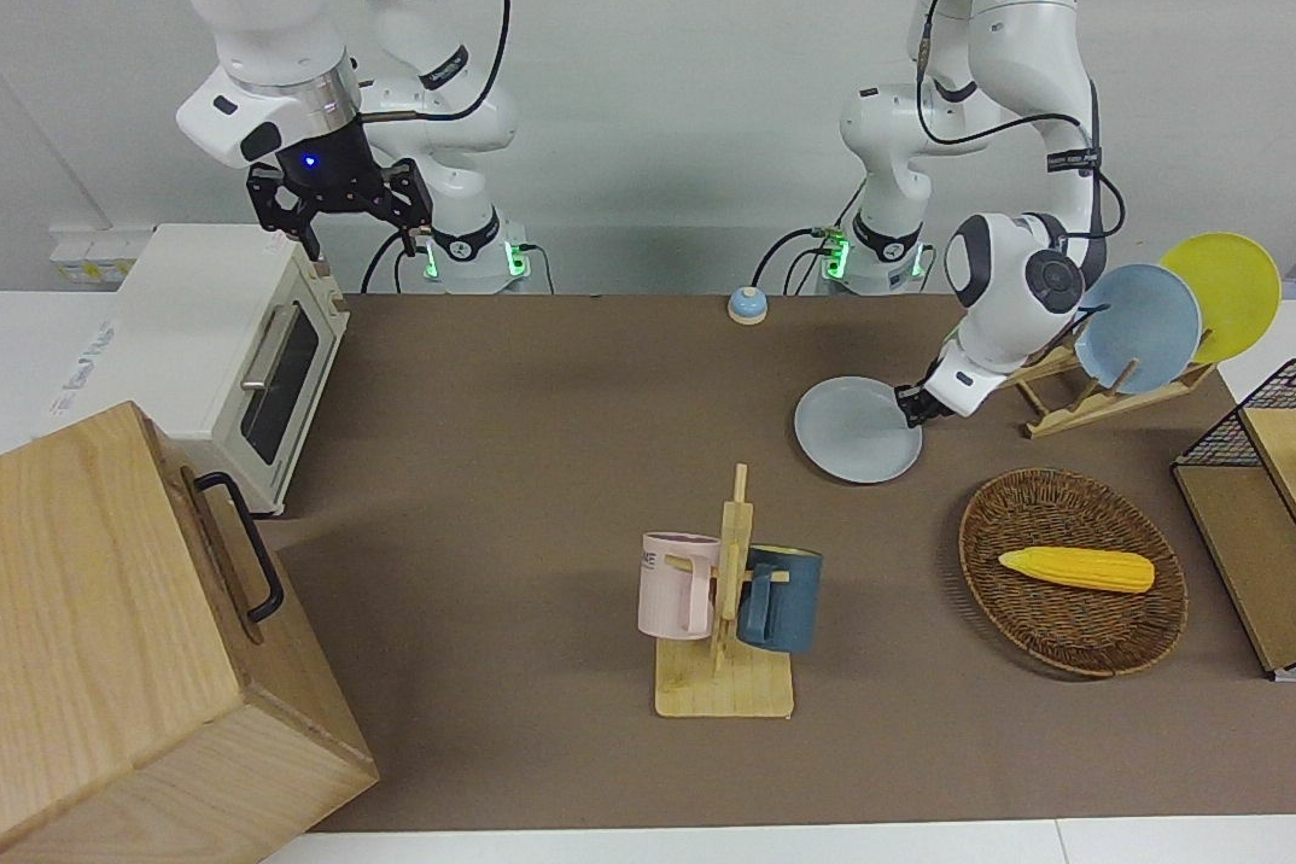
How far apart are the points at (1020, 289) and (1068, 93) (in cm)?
23.4
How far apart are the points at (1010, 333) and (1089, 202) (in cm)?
19.8
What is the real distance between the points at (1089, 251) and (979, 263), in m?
0.136
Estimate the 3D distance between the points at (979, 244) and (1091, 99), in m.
0.203
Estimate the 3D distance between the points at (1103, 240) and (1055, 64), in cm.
20.3
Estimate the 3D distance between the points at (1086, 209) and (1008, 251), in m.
0.133
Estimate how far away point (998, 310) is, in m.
0.811
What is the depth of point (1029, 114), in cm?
85.4
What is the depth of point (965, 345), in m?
0.876
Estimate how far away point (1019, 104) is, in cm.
84.3
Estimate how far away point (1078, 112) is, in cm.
82.8
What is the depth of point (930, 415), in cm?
105.4
